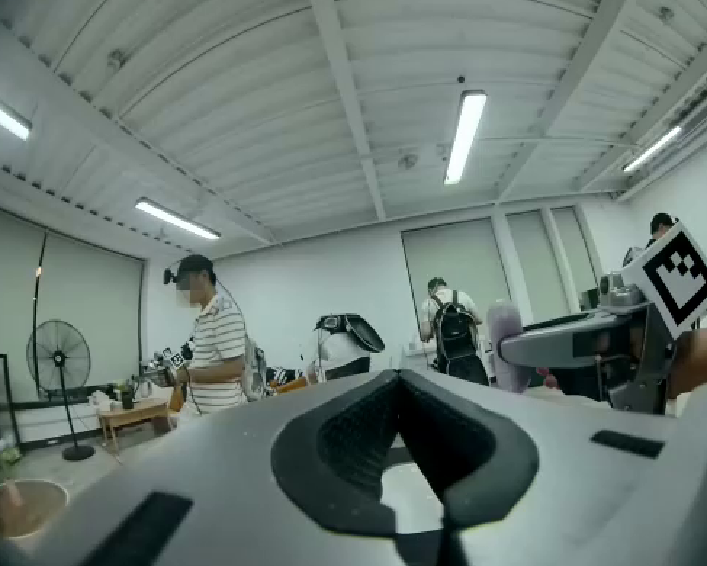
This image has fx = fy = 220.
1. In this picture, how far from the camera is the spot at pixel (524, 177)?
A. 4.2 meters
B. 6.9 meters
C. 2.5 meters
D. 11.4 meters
C. 2.5 meters
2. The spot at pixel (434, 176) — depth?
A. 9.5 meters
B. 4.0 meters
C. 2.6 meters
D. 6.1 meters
C. 2.6 meters
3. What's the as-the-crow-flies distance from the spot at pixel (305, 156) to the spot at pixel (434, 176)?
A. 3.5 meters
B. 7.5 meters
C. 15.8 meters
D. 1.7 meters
D. 1.7 meters
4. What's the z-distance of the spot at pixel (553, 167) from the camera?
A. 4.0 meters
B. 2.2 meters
B. 2.2 meters
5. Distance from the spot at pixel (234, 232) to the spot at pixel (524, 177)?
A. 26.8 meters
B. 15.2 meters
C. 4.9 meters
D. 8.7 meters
C. 4.9 meters
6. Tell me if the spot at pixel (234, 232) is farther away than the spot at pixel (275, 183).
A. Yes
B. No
A. Yes
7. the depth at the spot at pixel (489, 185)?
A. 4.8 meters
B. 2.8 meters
B. 2.8 meters
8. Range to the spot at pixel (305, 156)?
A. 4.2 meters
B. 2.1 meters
B. 2.1 meters
